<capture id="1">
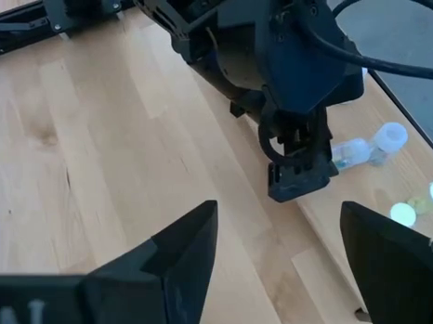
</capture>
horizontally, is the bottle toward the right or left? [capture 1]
right

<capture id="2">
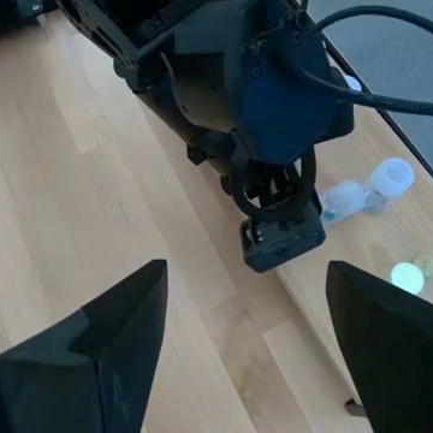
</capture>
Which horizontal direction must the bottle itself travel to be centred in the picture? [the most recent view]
left

